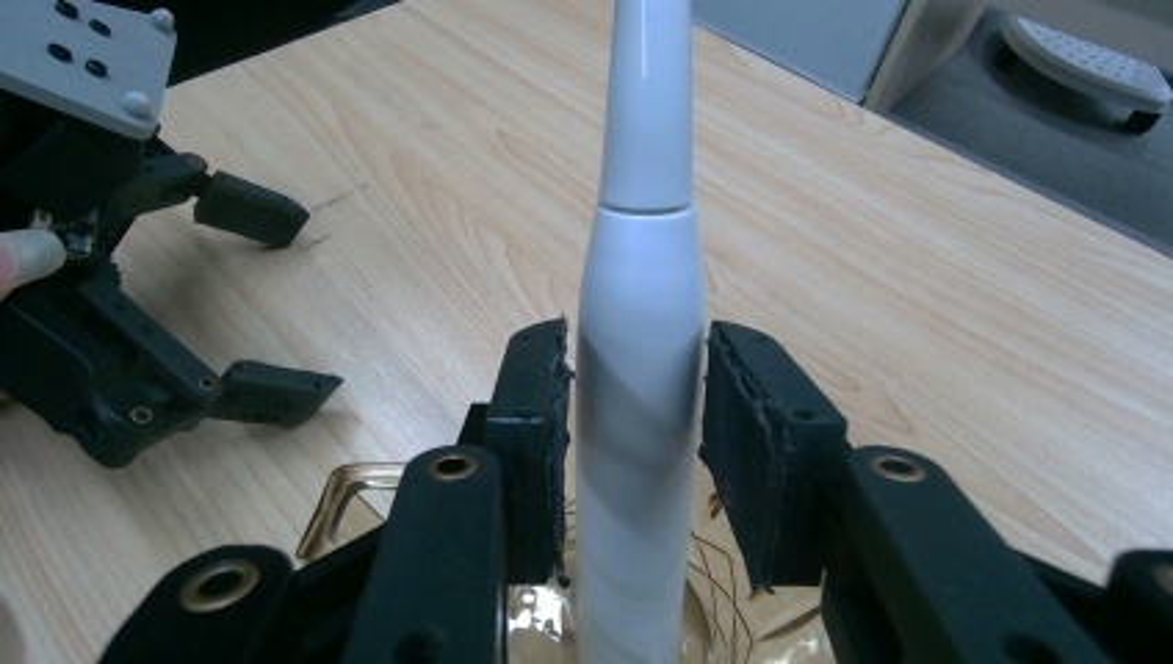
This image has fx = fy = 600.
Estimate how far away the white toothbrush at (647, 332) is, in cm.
9.1
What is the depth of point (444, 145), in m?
0.33
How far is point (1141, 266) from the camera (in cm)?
29.7
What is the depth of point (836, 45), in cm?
126.3
